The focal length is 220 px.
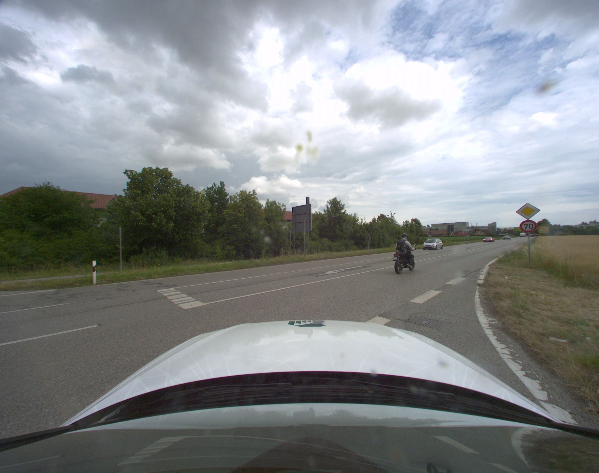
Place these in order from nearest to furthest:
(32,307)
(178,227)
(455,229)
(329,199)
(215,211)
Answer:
(32,307) → (178,227) → (215,211) → (329,199) → (455,229)

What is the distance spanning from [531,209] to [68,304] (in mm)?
18217

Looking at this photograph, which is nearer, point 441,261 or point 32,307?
point 32,307

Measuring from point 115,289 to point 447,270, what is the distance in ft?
45.1

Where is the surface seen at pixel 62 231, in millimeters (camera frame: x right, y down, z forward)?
(-21467, -355, 19943)

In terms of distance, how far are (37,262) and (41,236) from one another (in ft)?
17.3

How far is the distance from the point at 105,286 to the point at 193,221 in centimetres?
1142

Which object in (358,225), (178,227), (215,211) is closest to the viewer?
(178,227)

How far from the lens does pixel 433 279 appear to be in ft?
26.1

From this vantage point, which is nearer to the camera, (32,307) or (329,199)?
(32,307)

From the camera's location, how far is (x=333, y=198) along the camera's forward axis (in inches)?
1384

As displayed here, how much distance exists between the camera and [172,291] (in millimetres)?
7493

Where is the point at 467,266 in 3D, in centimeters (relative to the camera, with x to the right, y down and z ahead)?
(828, 158, 1133)

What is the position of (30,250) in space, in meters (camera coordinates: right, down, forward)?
(-19.60, 1.07, 16.09)

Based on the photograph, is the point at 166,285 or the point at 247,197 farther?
the point at 247,197

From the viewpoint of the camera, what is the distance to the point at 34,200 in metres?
19.1

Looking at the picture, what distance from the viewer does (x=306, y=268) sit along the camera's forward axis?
42.8 feet

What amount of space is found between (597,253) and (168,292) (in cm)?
1745

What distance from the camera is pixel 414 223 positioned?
53.9 meters

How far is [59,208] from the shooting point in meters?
19.1

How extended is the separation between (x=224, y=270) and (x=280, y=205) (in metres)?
22.1

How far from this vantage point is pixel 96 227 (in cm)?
2221

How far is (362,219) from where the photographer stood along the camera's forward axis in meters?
45.1
